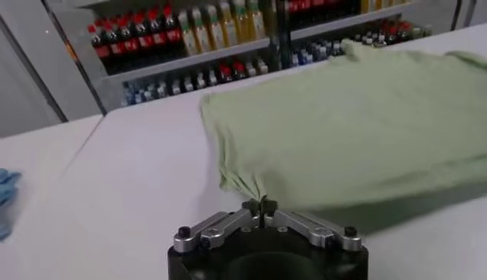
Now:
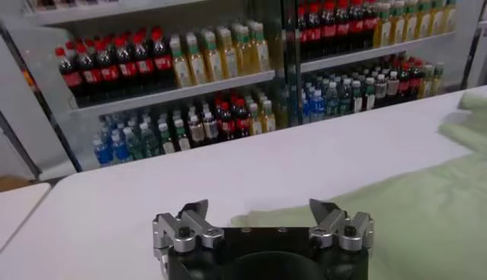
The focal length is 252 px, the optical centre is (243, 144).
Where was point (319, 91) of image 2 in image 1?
[310, 56]
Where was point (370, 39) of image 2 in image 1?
[358, 5]
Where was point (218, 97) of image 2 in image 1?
[223, 64]
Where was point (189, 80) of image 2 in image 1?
[195, 49]
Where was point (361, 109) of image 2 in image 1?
hidden
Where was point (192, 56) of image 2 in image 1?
[198, 28]
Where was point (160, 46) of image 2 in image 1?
[171, 21]
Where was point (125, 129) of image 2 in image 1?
[145, 93]
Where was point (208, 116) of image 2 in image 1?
[214, 80]
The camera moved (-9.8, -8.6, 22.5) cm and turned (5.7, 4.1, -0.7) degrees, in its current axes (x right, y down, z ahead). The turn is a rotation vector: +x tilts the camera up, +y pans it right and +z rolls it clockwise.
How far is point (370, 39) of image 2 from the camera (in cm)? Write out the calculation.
Match in image 1: (358, 5)
Lens distortion: small
With the camera's turn undone = (358, 5) rotated by (-5.7, -4.1, 0.7) degrees = (334, 41)
Shift in x = 334 - 370 = -36 px
Pixels from centre = 334 - 243 = 91 px
Depth = (focal length * move right - pixels from centre * move ahead) / shift = (252 * (-9.8) - 91 * 22.5) / (-36) = (-2469.6 - 2047.5) / (-36) = -4517.1 / (-36) = 125.5 cm
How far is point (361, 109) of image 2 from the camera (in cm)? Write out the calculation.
Match in image 1: hidden, so can't triangulate
Depth by eye ≈ 136.0 cm
